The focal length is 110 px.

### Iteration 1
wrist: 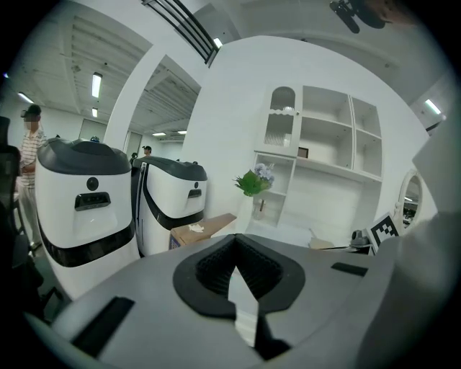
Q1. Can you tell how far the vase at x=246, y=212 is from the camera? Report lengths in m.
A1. 0.53

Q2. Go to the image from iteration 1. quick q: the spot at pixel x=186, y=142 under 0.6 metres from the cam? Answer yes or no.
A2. No.


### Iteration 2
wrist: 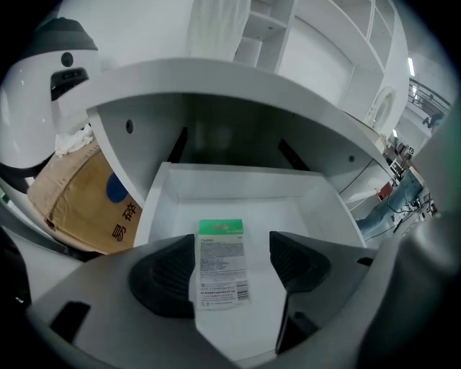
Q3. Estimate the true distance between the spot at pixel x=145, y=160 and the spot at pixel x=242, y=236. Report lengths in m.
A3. 0.18

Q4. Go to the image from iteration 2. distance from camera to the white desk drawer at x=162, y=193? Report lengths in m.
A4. 0.13

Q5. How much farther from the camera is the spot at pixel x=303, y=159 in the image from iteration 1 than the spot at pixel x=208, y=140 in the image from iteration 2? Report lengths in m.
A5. 0.16


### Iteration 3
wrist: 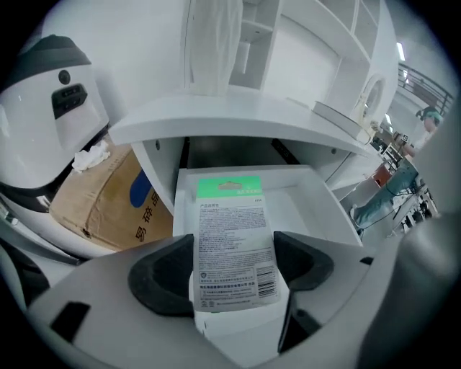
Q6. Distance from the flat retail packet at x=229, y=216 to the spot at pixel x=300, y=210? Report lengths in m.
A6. 0.24

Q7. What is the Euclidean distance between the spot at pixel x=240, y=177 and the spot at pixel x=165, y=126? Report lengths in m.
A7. 0.09

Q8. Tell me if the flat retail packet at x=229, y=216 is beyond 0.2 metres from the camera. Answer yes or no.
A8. No.

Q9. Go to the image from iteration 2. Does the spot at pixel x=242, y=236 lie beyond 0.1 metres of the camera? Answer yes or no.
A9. Yes.

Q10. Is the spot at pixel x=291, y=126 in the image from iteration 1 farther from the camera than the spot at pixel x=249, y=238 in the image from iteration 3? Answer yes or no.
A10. Yes.

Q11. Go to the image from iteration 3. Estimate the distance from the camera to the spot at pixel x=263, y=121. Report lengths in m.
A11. 0.08

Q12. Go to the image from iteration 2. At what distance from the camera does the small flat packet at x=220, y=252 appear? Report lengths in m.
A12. 0.14

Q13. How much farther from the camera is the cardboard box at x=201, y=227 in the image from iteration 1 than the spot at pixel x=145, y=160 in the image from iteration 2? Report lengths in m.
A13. 0.53

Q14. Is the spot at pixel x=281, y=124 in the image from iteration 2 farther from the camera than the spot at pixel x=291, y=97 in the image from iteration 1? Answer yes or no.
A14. No.

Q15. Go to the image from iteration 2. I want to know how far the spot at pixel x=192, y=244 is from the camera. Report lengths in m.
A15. 0.08

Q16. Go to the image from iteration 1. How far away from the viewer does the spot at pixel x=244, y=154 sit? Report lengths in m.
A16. 1.05

